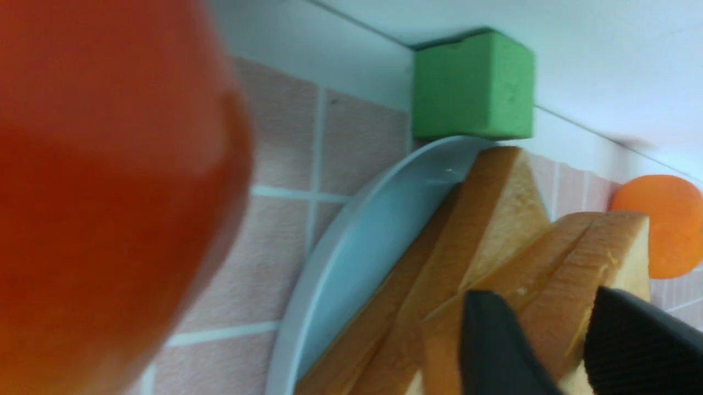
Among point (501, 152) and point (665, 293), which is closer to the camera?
point (501, 152)

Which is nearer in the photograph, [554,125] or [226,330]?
[226,330]

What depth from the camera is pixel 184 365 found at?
0.408 feet

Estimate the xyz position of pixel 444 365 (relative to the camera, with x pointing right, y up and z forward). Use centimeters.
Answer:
(2.6, -4.6, 14.1)

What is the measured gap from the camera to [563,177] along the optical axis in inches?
12.66

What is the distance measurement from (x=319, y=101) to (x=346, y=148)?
0.73 inches

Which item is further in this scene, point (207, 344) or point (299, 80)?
point (299, 80)

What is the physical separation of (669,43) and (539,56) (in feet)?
0.149

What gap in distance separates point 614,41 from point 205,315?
173mm

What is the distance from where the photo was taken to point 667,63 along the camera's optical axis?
0.205 m

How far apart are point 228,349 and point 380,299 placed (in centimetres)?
5.7

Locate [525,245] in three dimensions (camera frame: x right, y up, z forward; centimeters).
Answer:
(6.0, -1.5, 17.5)

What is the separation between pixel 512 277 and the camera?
0.161 metres

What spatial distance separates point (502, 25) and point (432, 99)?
3.5 cm

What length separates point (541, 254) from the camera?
17.0 centimetres

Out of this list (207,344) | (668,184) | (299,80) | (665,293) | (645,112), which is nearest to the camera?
(207,344)

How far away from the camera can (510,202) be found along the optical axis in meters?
0.176

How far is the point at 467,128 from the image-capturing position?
0.586ft

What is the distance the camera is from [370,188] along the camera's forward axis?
0.162 metres

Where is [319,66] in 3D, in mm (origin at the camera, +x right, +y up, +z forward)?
(-11, 43, 155)

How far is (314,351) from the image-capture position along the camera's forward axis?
0.509ft

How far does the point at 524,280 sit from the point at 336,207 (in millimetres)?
65

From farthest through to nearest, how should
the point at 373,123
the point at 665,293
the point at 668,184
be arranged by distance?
the point at 665,293, the point at 668,184, the point at 373,123
